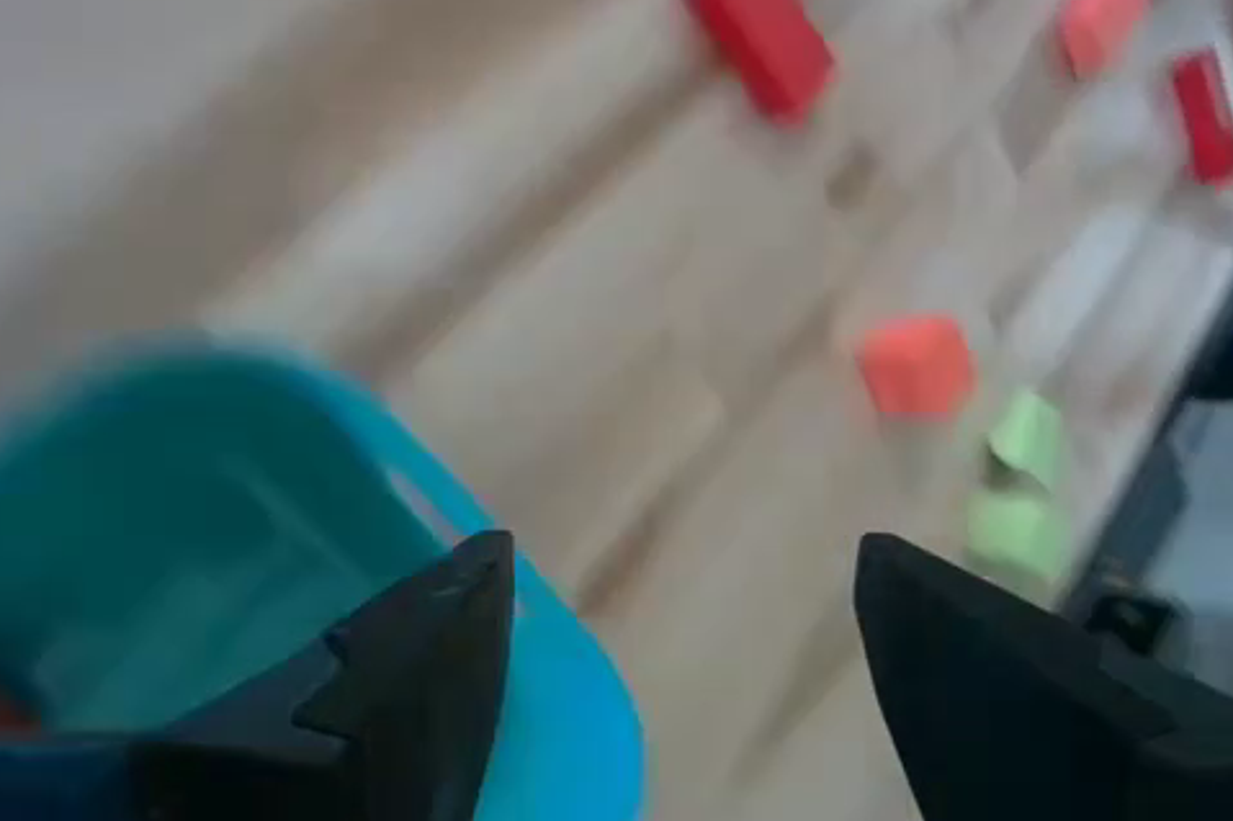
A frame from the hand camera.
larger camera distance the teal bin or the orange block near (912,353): The orange block.
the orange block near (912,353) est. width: 40 mm.
